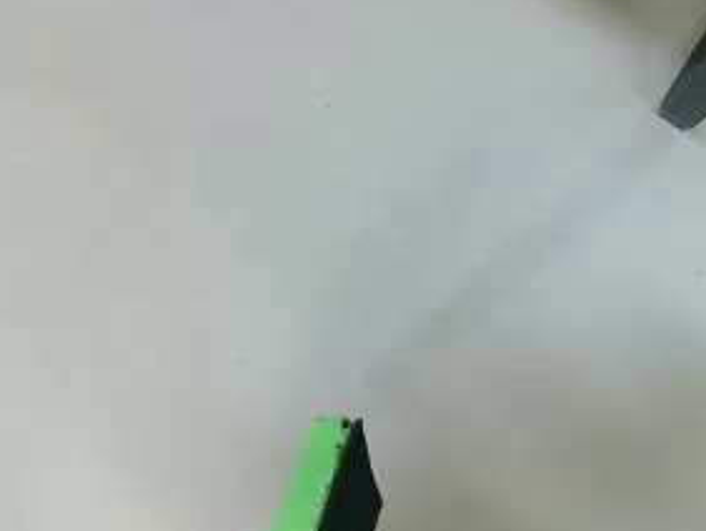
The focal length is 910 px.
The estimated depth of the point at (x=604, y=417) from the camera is 26 cm.
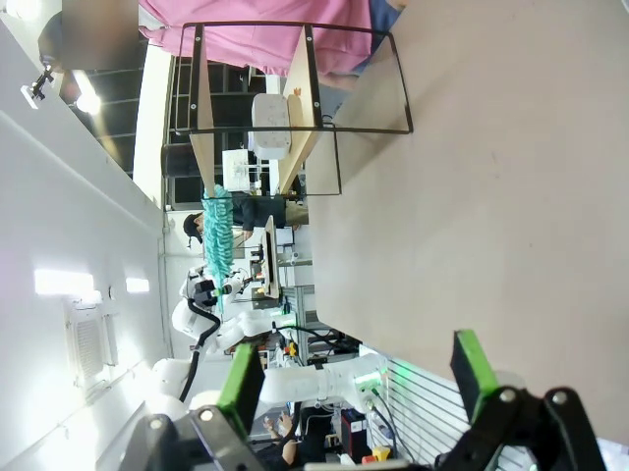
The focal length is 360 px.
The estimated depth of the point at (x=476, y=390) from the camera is 10 cm.
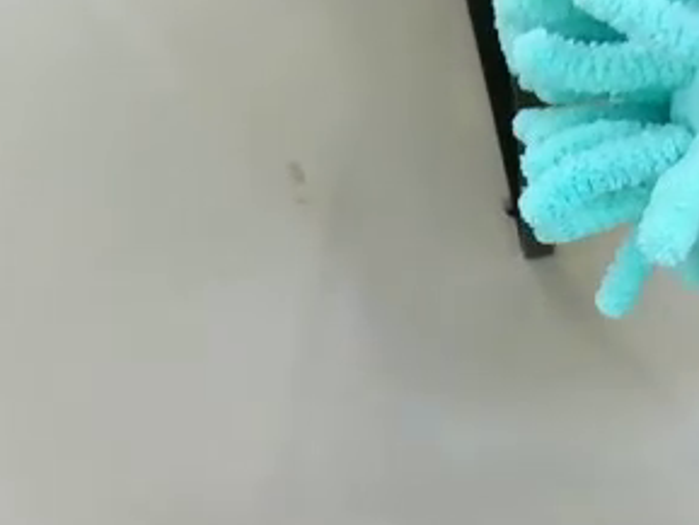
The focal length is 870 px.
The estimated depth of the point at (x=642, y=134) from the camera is 14 cm.
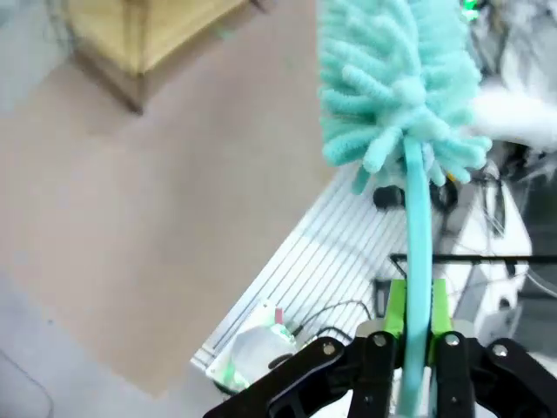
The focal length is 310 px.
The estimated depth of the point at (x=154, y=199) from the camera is 56 cm.
